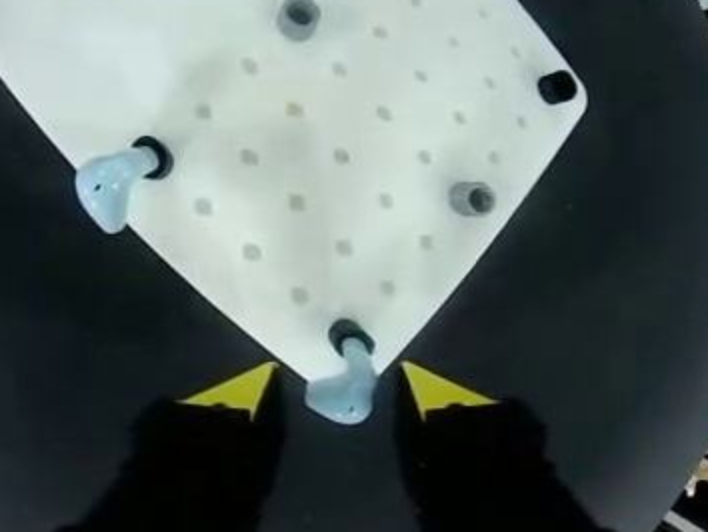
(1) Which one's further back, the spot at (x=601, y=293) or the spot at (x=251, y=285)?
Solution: the spot at (x=601, y=293)
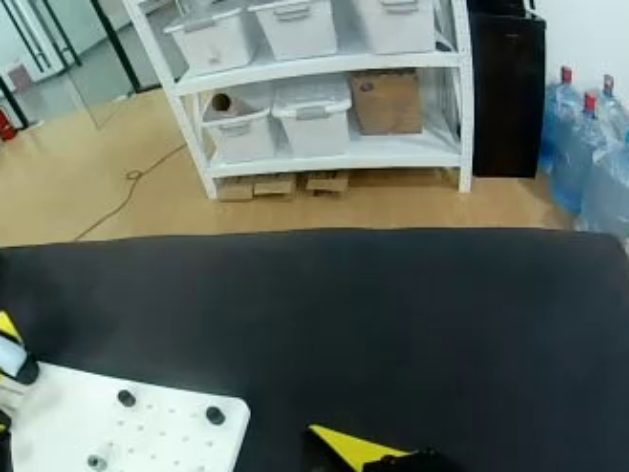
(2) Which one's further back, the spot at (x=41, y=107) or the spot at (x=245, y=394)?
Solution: the spot at (x=41, y=107)
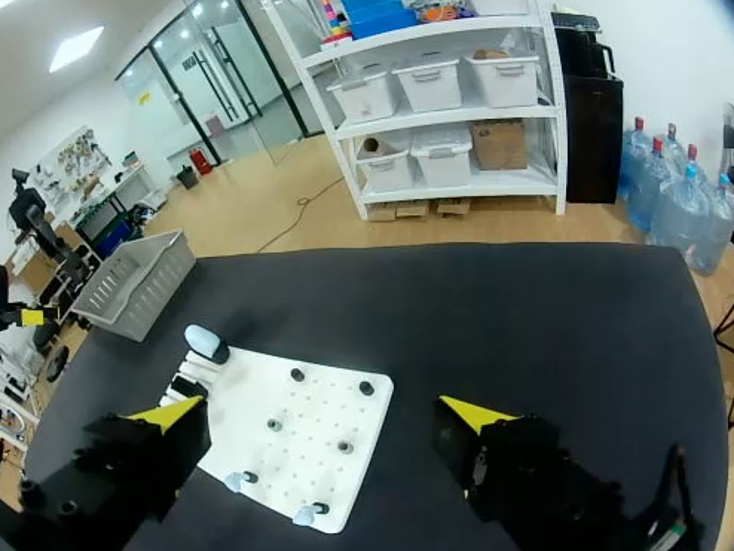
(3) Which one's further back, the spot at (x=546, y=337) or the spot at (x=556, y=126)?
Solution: the spot at (x=556, y=126)
